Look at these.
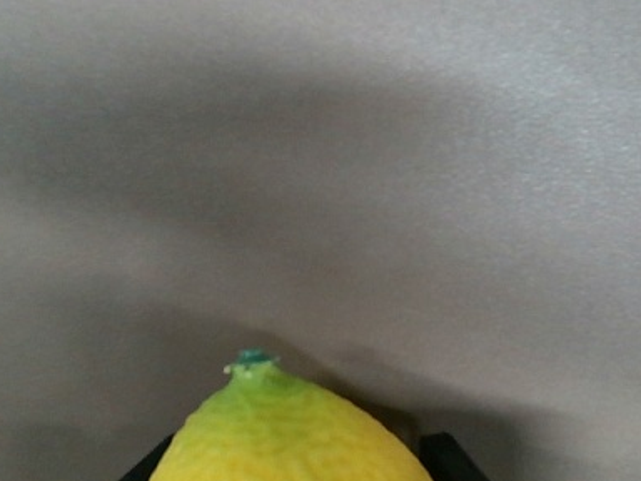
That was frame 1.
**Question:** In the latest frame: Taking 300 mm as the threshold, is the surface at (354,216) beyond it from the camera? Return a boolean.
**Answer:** false

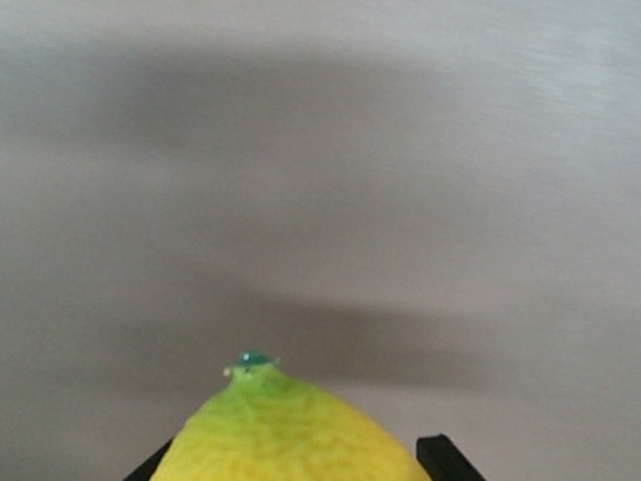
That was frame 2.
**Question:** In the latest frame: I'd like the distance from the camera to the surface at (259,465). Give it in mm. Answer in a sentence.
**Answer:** The picture puts the surface at (259,465) at a depth of 114 mm.

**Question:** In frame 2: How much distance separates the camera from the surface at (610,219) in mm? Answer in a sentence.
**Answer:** The camera is separated from the surface at (610,219) by 203 mm.

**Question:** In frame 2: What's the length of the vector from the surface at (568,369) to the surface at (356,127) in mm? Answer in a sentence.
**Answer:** The vector from the surface at (568,369) to the surface at (356,127) has a length of 109 mm.

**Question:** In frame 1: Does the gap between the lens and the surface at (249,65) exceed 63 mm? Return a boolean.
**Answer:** true

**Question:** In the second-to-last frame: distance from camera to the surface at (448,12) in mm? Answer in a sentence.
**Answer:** Looking through the camera, the surface at (448,12) is about 131 mm away.

